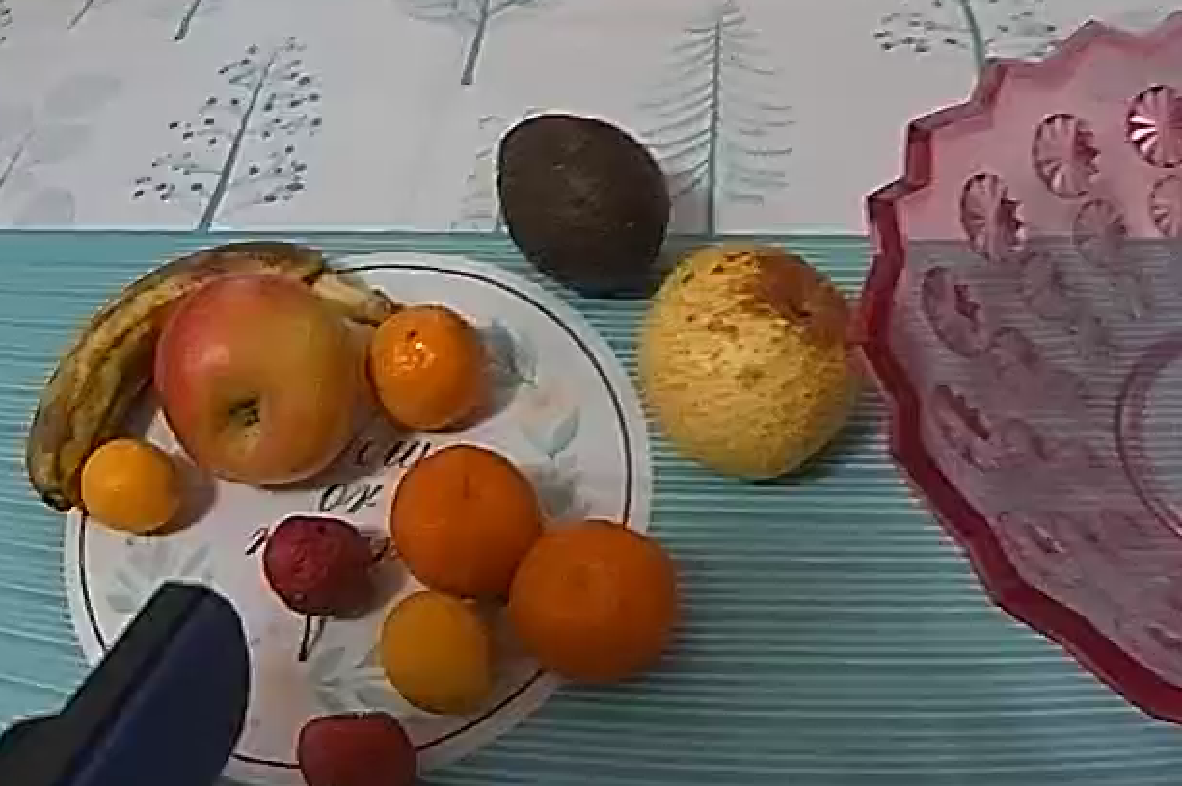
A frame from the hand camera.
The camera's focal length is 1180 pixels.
Carrying the dark avocado to the red apple means a horizontal move to the left in the frame.
The side of the image the small red fruit located at (321, 561) must move toward to reach the spotted banana is the left.
For the white plate located at (591, 451) to get to the red apple, it must be dragged across the image to the left.
For the small red fruit located at (321, 561) versus the dark avocado in the camera frame, the vertical direction is down.
The yellow pear, when compared with the red apple in the photo, sits on the right.
The answer for where the white plate located at (591, 451) is vertically in the image relative to the dark avocado is down.
Sliding the small red fruit located at (321, 561) over to the yellow pear would move it in the image in this vertical direction: up.
